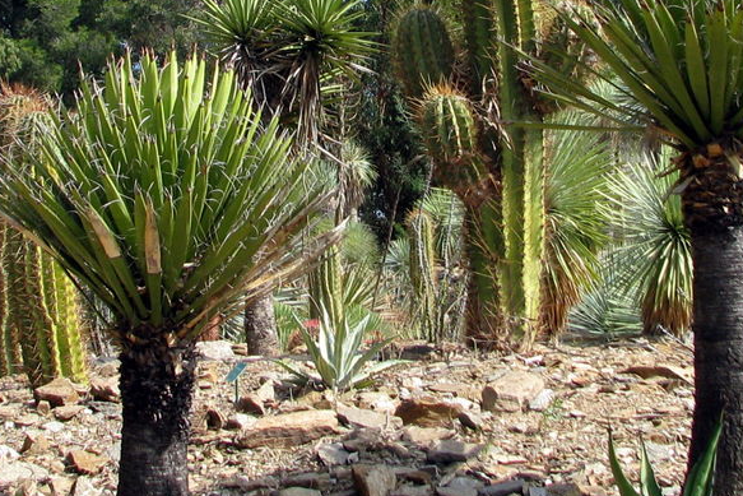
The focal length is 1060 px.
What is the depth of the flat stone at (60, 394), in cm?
748.4
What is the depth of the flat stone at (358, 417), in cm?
664.1
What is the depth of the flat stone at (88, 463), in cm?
623.4
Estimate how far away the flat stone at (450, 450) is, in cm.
599.2
